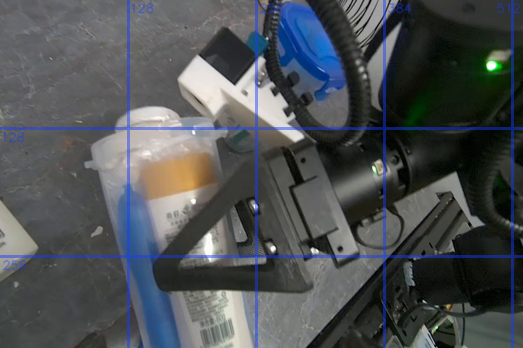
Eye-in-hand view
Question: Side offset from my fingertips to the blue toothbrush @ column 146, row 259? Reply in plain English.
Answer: 1.7 inches left.

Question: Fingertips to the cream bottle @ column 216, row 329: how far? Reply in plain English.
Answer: About 2.5 inches.

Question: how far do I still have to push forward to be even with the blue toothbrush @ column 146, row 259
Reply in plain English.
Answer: Something like 2.4 inches.

